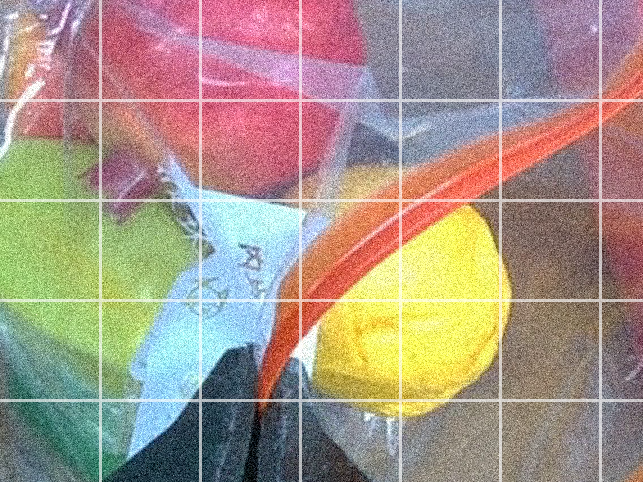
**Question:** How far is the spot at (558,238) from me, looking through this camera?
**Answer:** Approx. 17.1 inches

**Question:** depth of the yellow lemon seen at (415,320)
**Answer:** Approx. 8.5 inches

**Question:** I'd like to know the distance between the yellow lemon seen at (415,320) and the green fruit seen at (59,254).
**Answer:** Approx. 3.6 inches

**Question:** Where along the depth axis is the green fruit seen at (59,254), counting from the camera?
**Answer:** Approx. 9.0 inches

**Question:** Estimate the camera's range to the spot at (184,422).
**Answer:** Approx. 4.3 inches

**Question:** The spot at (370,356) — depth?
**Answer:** Approx. 8.5 inches

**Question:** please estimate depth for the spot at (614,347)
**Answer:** Approx. 17.7 inches

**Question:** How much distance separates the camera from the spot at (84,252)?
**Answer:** Approx. 8.9 inches

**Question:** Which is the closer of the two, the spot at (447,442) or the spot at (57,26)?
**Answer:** The spot at (57,26)

